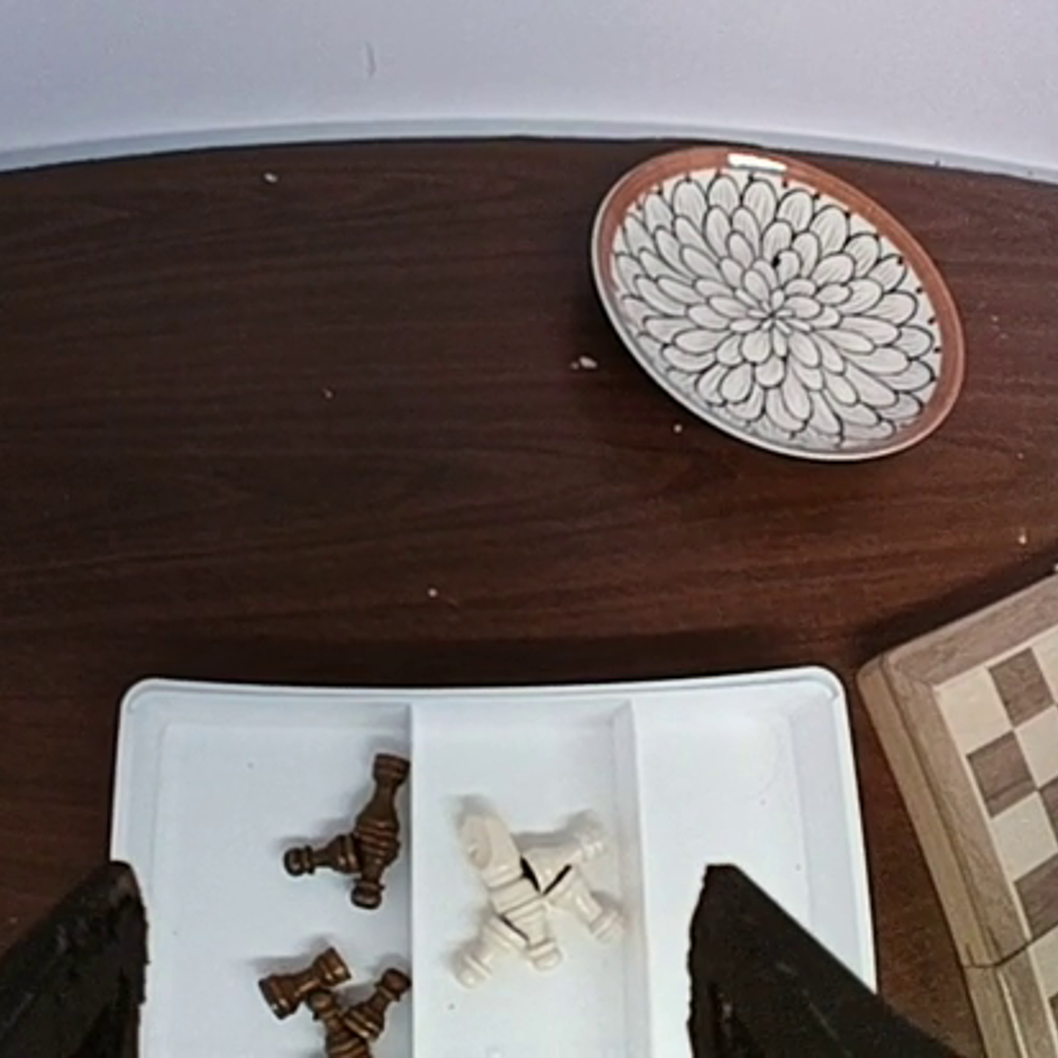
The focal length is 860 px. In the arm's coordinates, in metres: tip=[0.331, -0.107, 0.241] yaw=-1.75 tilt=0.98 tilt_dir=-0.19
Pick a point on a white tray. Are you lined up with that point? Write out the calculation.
White tray: at (231, 774)
Spot straight below the gripper: (410, 934)
Offset right in the picture ≈ -0.070 m
Offset up in the picture ≈ 0.059 m
Picture right, in the arm's axes = (cos(yaw), sin(yaw)) = (cos(-1.75), sin(-1.75)) = (-0.178, -0.984)
Picture up, in the arm's axes = (-sin(yaw), cos(yaw)) = (0.984, -0.178)
Move = offset right × picture right + offset up × picture up = -0.070 × (-0.178, -0.984) + 0.059 × (0.984, -0.178) = (0.071, 0.058) m
Goal = tip + move = (0.331, -0.107) + (0.071, 0.058) = (0.402, -0.049) m
Distance to move = √(0.071² + 0.058²) = 0.092 m
Lined up (within 0.02 m)? 0.092 ≥ 0.02, so no
